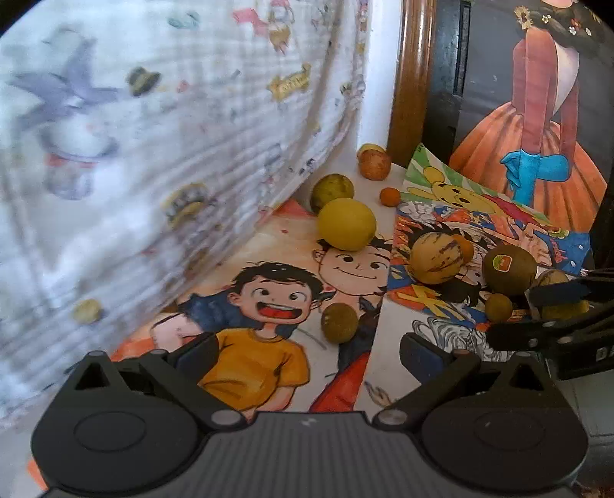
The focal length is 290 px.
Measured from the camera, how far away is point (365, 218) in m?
0.276

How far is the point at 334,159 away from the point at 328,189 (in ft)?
0.567

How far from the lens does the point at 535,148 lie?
59.2 cm

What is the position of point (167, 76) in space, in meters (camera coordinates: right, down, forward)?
(-0.068, -0.091, 0.101)

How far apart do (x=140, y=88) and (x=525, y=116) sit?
914 millimetres

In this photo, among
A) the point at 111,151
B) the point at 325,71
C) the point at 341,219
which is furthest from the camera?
the point at 325,71

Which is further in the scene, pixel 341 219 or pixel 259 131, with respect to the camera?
pixel 341 219

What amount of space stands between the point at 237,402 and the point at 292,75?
0.805 ft

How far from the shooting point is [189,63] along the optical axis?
10.9 cm

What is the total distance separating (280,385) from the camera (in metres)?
0.162

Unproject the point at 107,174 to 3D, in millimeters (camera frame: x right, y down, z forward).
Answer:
(-87, -39, 95)

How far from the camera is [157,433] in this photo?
4.8 cm

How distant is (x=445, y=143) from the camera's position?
716 millimetres

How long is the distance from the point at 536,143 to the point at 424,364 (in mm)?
883

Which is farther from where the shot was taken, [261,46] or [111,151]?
[261,46]

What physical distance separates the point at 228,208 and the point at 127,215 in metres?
0.087

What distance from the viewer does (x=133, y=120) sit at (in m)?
0.096

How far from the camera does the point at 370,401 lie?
0.506 feet

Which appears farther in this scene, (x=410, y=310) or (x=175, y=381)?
(x=410, y=310)

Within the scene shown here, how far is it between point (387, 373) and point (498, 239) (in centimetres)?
31.7

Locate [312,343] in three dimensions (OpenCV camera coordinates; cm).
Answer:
(0.2, 5.4, 19.3)

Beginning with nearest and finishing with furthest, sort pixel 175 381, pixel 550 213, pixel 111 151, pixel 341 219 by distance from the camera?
pixel 175 381, pixel 111 151, pixel 341 219, pixel 550 213

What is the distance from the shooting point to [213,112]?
0.460 ft
